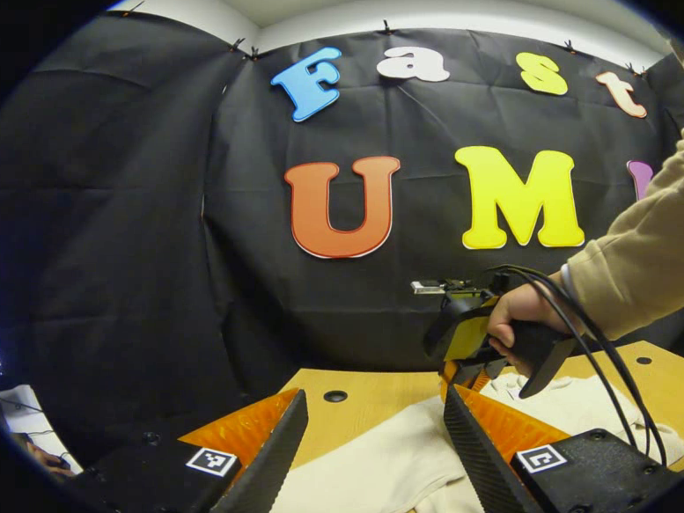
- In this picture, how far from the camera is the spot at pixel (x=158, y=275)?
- About 645 mm
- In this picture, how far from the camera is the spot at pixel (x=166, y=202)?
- About 668 mm
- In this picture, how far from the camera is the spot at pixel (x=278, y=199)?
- About 742 mm
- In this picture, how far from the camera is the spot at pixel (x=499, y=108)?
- About 598 mm
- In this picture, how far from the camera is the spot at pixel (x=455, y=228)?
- About 614 mm
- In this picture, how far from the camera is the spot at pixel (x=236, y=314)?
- About 765 mm
